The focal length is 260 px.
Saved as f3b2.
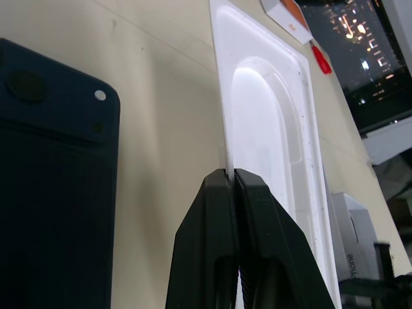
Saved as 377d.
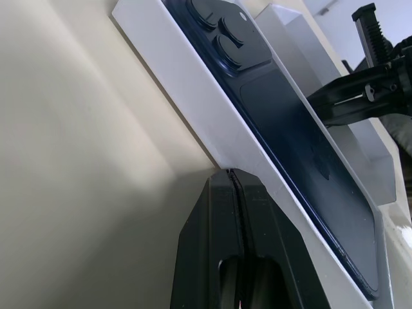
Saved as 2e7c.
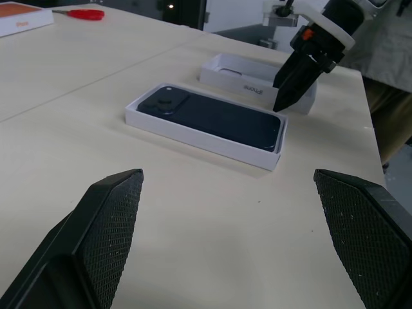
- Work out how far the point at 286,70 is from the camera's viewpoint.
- 0.348 m.
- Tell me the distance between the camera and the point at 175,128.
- 0.265 m.
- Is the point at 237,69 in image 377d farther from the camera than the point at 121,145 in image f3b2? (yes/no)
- No.
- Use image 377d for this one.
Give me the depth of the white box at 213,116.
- 0.096 m.
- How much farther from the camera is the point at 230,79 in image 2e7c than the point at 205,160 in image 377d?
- 0.278 m.
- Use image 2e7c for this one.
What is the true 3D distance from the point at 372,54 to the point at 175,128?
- 0.936 m.
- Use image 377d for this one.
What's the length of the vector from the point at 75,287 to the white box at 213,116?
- 0.069 m.
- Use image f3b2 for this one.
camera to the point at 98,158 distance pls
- 0.138 m.
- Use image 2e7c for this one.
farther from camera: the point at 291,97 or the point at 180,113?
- The point at 291,97.
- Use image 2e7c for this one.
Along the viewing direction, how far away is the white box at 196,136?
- 0.262 m.
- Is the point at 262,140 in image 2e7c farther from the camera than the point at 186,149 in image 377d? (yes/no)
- Yes.
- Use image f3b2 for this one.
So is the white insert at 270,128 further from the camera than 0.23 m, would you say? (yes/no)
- No.
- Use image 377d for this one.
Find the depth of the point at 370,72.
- 0.164 m.
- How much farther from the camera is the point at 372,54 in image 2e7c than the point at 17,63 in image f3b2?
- 0.760 m.
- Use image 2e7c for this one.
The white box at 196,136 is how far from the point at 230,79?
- 0.165 m.
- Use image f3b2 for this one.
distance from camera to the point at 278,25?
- 0.518 m.
